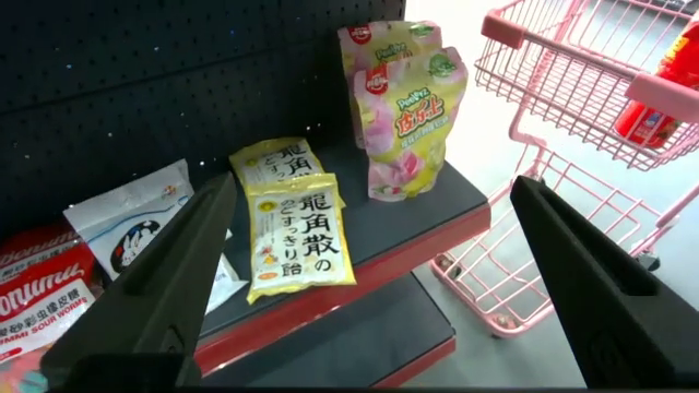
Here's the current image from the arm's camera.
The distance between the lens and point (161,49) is 459 mm.
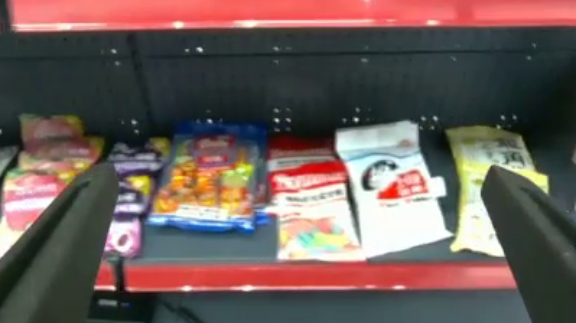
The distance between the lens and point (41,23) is 402 mm.
